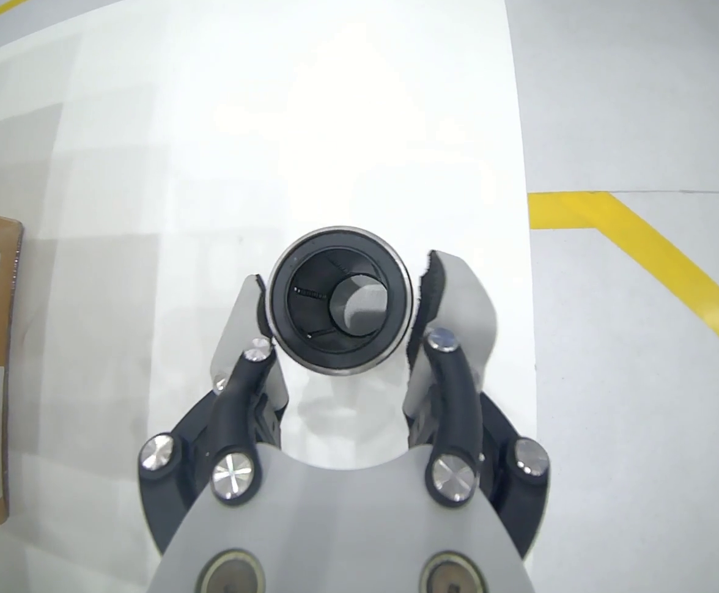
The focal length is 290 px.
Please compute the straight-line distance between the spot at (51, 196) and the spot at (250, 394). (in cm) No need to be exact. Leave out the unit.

27

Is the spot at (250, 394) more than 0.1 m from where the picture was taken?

No

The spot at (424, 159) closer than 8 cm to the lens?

No

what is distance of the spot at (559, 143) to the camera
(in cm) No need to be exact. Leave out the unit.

76

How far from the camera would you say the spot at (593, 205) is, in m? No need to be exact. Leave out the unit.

0.73

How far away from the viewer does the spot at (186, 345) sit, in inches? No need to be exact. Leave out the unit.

7

